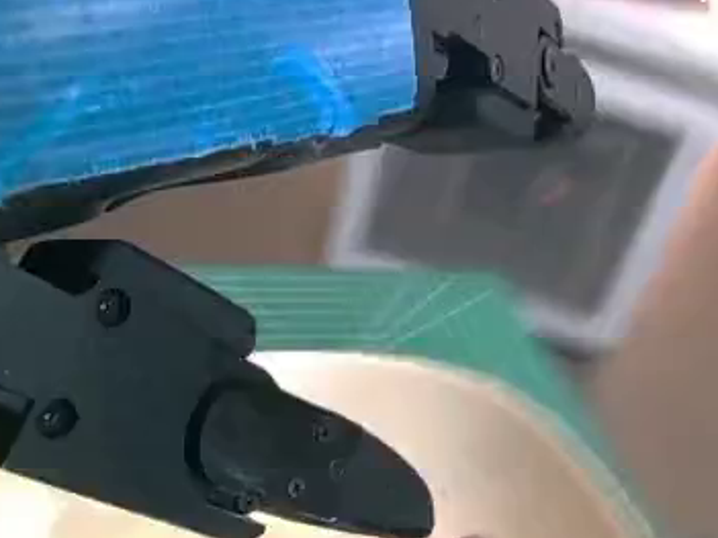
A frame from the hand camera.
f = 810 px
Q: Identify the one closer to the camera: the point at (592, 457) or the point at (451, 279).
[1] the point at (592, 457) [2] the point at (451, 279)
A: [1]
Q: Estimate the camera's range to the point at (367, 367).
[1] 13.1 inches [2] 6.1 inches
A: [1]
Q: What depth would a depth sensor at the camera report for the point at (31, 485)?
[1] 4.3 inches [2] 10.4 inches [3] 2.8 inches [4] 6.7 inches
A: [2]
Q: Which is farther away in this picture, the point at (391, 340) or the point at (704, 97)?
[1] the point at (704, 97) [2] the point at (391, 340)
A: [1]
